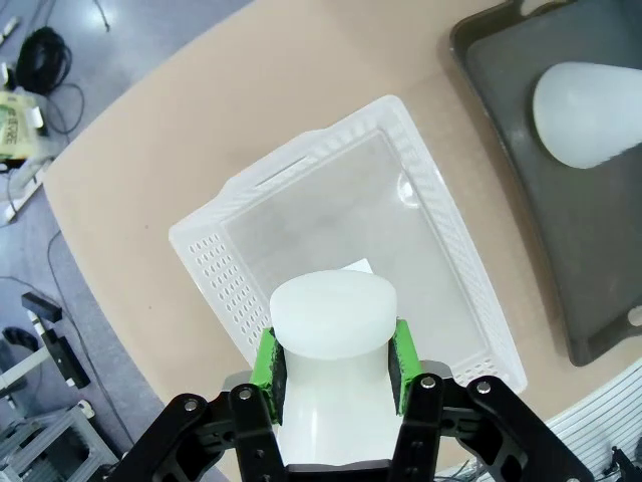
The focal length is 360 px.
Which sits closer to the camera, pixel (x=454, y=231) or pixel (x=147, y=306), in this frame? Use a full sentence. Between pixel (x=454, y=231) and pixel (x=147, y=306), the one closer to the camera is pixel (x=454, y=231).
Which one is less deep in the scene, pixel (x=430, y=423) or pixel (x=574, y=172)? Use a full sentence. The nearer to the camera, of pixel (x=430, y=423) and pixel (x=574, y=172), is pixel (x=430, y=423).
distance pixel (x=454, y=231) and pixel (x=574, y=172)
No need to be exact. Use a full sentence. Between pixel (x=454, y=231) and pixel (x=574, y=172), the distance is 182 millimetres.
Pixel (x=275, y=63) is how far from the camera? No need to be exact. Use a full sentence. The distance between the camera and pixel (x=275, y=63) comes out to 306 millimetres.
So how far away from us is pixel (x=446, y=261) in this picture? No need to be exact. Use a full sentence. From where the picture was taken, pixel (x=446, y=261) is about 344 millimetres away.
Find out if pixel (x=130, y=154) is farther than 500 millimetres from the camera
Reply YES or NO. NO.
